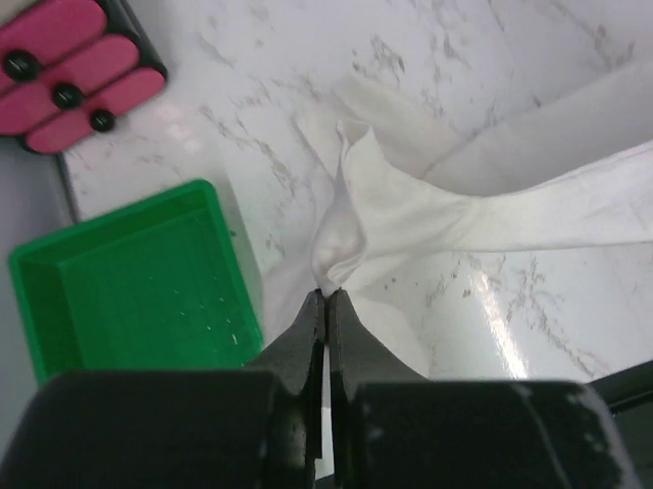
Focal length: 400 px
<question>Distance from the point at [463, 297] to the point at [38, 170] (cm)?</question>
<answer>56 cm</answer>
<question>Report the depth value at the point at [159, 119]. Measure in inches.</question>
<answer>20 in</answer>
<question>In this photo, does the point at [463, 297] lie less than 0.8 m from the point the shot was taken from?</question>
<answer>yep</answer>
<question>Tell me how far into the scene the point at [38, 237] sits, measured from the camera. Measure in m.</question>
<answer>0.49 m</answer>
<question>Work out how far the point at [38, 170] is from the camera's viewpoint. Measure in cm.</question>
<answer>51 cm</answer>
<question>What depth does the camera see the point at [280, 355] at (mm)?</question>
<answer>86 mm</answer>
